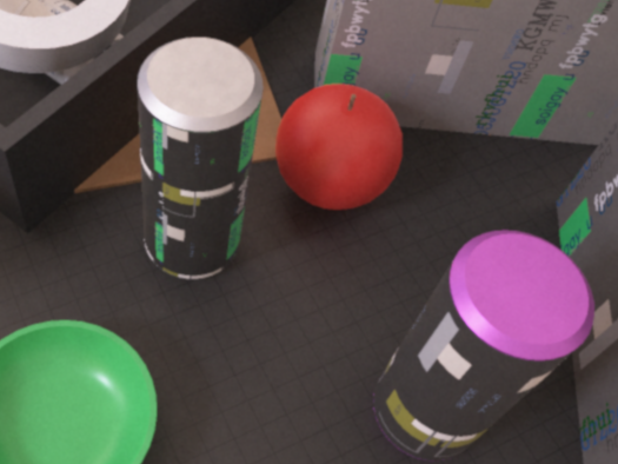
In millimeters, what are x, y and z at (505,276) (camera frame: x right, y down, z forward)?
(71, 16, 293)

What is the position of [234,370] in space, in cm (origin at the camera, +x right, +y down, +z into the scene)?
(-3.8, 7.1, 39.9)

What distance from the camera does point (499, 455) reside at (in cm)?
39.8

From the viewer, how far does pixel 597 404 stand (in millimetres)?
398

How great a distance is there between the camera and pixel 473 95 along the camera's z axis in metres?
0.478

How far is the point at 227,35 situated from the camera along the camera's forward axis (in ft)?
1.611

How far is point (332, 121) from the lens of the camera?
1.342 ft

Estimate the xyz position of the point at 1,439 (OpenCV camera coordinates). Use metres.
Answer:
(-0.144, 0.098, 0.355)

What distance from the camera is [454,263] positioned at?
0.297m

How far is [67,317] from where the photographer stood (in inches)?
15.69

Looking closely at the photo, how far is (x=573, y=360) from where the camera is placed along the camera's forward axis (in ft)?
1.414

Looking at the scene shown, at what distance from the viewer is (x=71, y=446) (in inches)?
14.20
